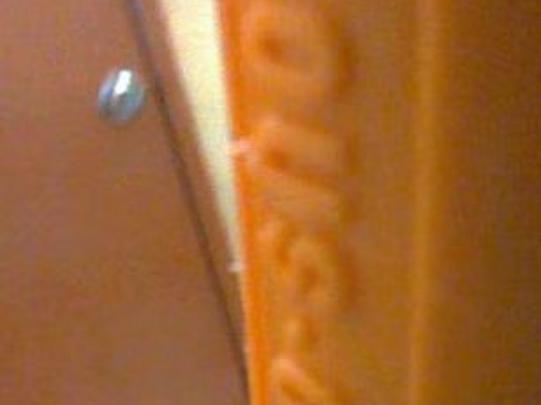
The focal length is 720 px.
How far from the camera would you say the point at (480,182) is in cm? Digits only.
4.6
For this image, is the point at (524,145) less than 9.3 centimeters away from the camera?
Yes.
how far behind the point at (335,238), depth-wise, is the point at (157,62) in cm? Digits only.
100.1
